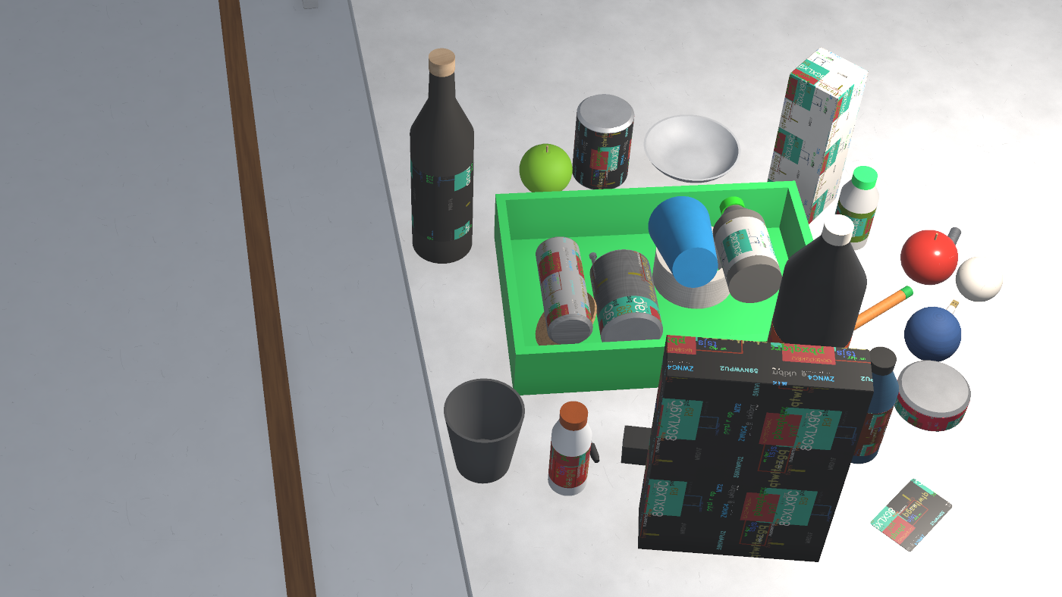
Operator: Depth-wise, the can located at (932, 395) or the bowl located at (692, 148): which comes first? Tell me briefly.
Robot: The can, I think.
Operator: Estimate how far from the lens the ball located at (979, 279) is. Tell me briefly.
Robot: The ball located at (979, 279) sits about 1.92 m away.
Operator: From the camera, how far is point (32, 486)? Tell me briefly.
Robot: That's 2.82 m.
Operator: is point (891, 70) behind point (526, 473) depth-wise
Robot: yes
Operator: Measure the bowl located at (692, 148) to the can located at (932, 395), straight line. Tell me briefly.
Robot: ~0.51 m
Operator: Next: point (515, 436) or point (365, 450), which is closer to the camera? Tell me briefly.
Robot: Looks like point (515, 436).
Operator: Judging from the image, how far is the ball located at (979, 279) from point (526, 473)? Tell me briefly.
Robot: Straight line: 0.62 m.
